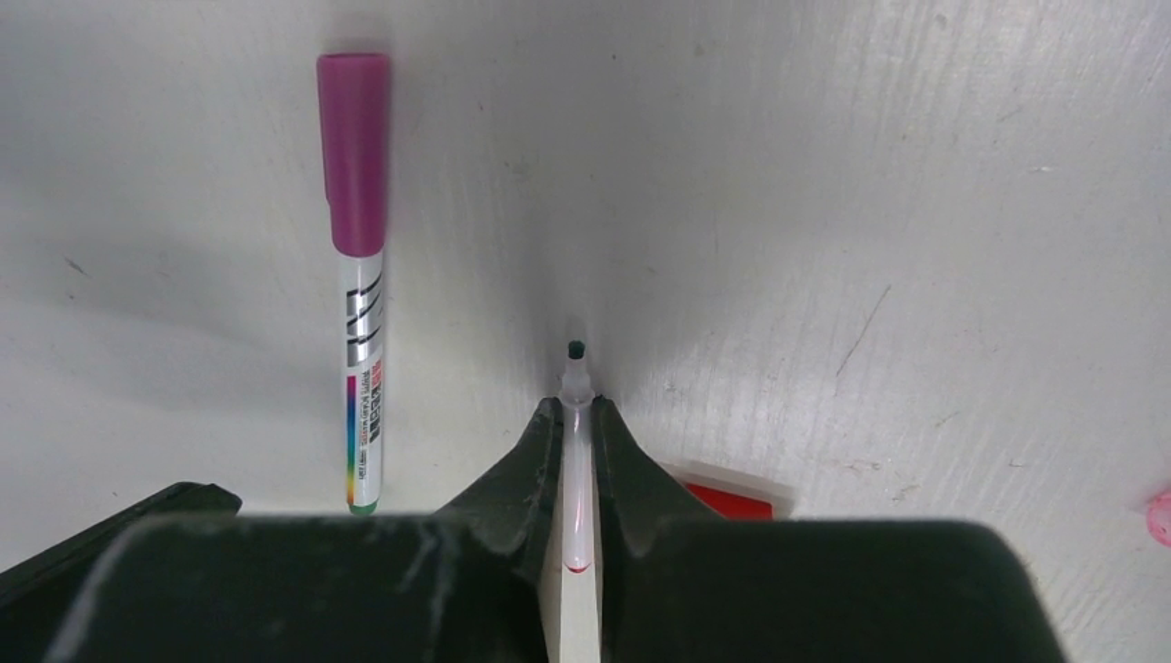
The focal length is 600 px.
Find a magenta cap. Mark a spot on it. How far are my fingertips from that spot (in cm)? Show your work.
Where the fingertips would meet: pixel (581, 408), depth ≈ 14.9 cm
Magenta cap: pixel (351, 72), depth ≈ 10.3 cm
Ahead = object depth - fingertip depth = 10.3 - 14.9 = -4.6 cm
Right of the fingertips ≈ -4.0 cm
Down from the fingertips ≈ -6.4 cm
Total distance = √(ahead² + right² + down²) = √((-4.6)² + (-4.0)² + (-6.4)²) = 8.8 cm
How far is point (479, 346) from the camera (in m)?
0.15
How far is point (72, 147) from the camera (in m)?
0.14
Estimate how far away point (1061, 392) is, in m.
0.12
